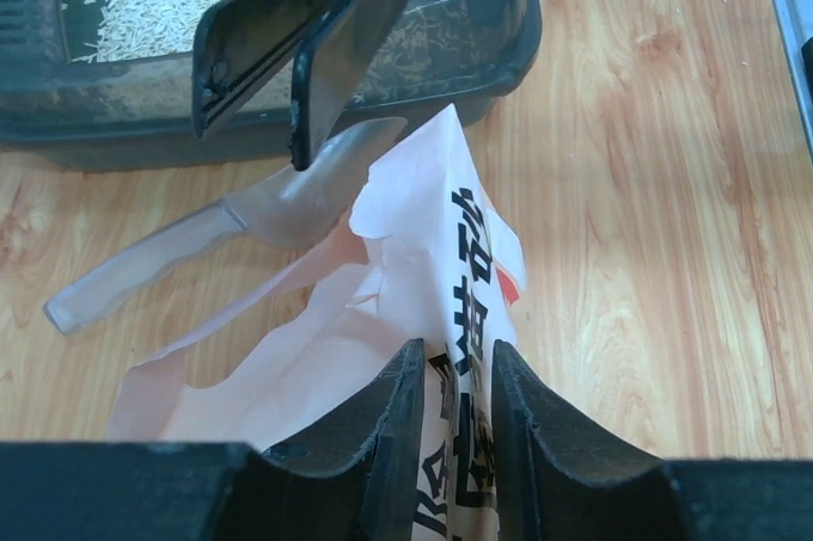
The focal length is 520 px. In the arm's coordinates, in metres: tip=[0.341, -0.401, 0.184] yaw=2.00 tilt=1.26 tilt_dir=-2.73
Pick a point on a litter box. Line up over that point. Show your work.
Litter box: at (71, 71)
Where the gripper would land: (457, 351)
Error right in the image ≈ -0.196 m
Error up in the image ≈ 0.160 m
Image right, in the arm's axes = (cos(yaw), sin(yaw)) = (cos(2.00), sin(2.00)) = (-0.416, 0.909)
Image up, in the arm's axes = (-sin(yaw), cos(yaw)) = (-0.909, -0.416)
Move = error right × image right + error up × image up = -0.196 × (-0.416, 0.909) + 0.160 × (-0.909, -0.416) = (-0.064, -0.245) m
Target = tip + move = (0.341, -0.401) + (-0.064, -0.245) = (0.277, -0.646) m
Length of the move = √((-0.064)² + (-0.245)²) = 0.253 m
Lined up before the move (within 0.02 m)? 0.253 ≥ 0.02, so no
